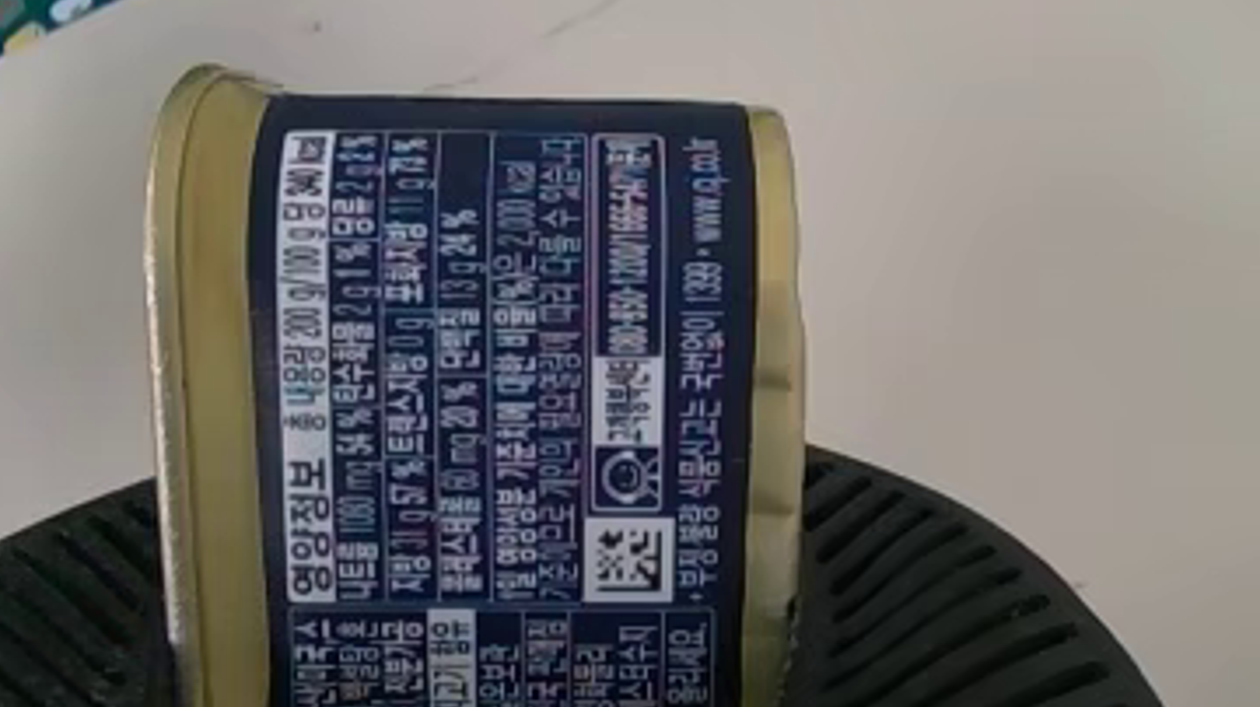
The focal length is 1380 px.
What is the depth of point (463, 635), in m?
0.10
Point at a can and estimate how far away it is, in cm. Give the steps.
Position in the image: (477, 344)
Edges: (168, 605), (791, 579)
Span in the image = sqrt((791 - 168)^2 + (605 - 579)^2) = 624 px
Real span: about 4.5 cm
Depth = focal length * real span / span in the image = 1380 * 4.5 / 624 = 10.0 cm
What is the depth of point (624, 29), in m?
0.37
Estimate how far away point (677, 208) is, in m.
0.10
